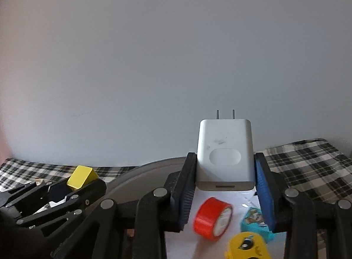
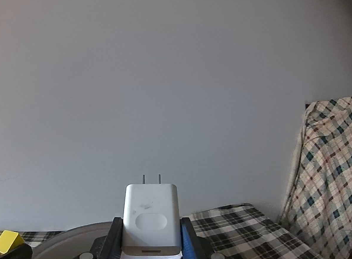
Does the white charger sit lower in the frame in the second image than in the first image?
yes

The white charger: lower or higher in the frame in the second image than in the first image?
lower

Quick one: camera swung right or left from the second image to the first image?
left

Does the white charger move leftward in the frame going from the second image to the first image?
no

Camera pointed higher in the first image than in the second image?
no

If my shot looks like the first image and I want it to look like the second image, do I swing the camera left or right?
right

